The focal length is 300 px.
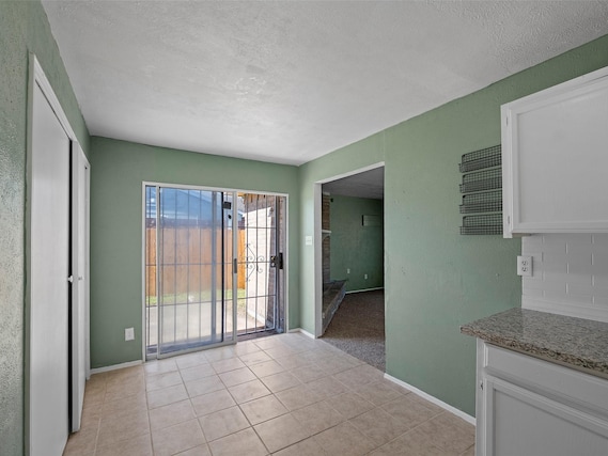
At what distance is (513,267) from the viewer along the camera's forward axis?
1.98 meters

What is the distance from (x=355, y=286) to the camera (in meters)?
7.51

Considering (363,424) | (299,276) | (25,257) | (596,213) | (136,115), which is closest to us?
(25,257)

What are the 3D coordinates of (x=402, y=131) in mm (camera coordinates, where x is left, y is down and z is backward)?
(-910, -888, -2799)

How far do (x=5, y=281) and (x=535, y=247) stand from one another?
2562 mm

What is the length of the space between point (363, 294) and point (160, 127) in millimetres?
5726

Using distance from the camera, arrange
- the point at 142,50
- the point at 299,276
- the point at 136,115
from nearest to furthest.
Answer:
the point at 142,50 < the point at 136,115 < the point at 299,276

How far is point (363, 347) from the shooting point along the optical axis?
12.2 ft

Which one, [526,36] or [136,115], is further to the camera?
[136,115]

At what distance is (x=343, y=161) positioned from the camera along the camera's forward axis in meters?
3.61

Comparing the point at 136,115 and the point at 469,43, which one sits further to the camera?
the point at 136,115

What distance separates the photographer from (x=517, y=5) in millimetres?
1406

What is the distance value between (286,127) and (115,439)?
2787mm

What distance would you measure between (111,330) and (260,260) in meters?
1.89

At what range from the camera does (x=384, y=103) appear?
2.41 metres

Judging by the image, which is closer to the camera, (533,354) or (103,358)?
(533,354)

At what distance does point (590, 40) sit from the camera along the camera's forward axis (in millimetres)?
1643

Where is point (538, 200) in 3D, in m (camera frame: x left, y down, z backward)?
(-1.27, -0.15, -1.63)

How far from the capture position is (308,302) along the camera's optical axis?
14.0 ft

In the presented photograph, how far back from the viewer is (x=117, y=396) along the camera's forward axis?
2645 millimetres

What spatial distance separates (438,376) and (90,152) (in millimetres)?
3896

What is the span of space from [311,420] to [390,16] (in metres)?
2.62

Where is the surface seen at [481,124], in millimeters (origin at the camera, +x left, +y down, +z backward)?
(-1277, -745, -2171)
